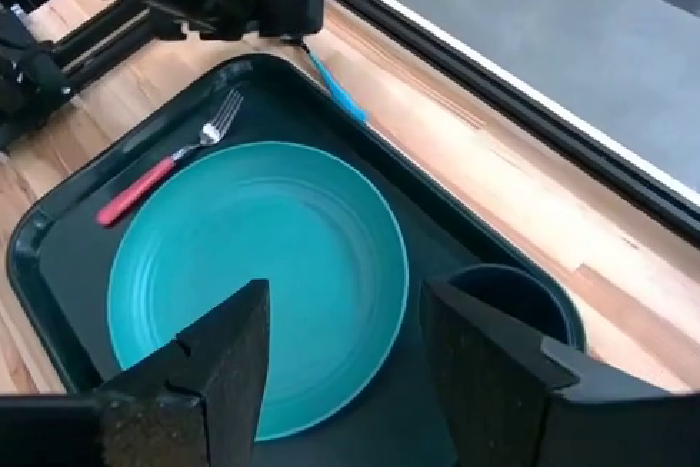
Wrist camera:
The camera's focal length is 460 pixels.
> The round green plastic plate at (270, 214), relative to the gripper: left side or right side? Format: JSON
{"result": "left"}
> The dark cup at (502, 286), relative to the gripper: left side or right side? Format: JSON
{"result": "right"}
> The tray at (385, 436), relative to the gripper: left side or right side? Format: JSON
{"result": "right"}
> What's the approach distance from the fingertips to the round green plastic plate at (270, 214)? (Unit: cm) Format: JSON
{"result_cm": 31.4}
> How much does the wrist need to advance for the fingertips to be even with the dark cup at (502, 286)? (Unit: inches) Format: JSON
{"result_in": 7.1}
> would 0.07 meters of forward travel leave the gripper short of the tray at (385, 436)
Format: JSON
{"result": true}
